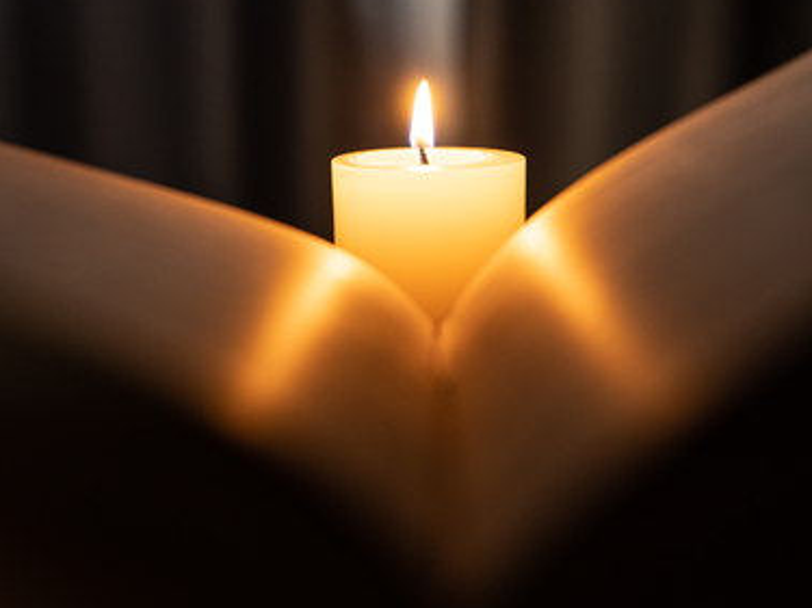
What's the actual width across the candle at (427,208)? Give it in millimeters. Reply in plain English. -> The true width of the candle at (427,208) is 50 millimeters.
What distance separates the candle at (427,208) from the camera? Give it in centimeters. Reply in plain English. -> The distance between the lens and the candle at (427,208) is 37.0 centimeters.
